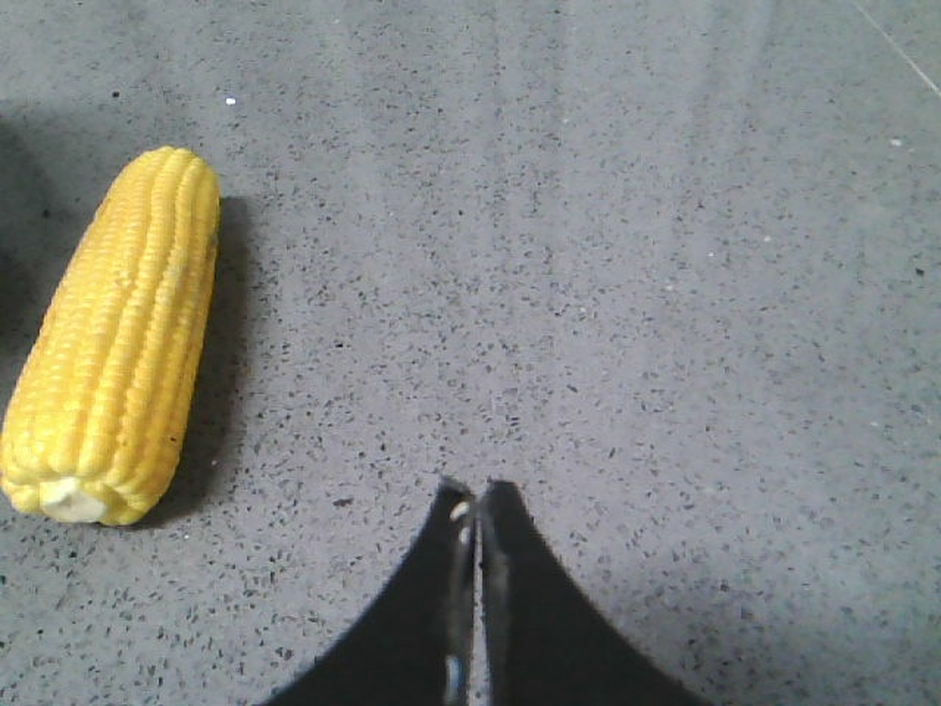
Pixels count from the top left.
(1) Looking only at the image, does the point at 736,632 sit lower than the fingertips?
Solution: Yes.
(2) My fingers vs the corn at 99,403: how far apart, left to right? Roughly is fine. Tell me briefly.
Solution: Around 11 centimeters left.
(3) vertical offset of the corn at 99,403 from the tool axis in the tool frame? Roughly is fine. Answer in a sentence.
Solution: It's 2 centimeters down.
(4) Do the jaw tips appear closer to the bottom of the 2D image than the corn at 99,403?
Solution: Yes.
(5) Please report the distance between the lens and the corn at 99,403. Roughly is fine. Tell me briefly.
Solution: Close to 21 centimeters.
